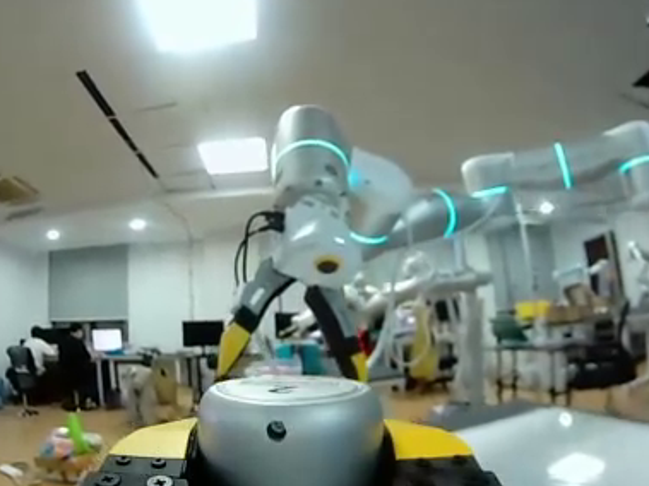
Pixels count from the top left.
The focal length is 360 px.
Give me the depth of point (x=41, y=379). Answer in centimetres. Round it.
Maybe 345 cm.
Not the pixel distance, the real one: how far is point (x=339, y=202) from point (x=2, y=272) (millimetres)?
They're about 5389 mm apart.
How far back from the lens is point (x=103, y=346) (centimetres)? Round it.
404 cm from the camera.
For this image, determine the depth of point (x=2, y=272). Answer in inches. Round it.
Maybe 138 in.
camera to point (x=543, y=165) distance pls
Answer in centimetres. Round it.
About 68 cm from the camera.
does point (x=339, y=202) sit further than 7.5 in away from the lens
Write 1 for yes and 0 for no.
1
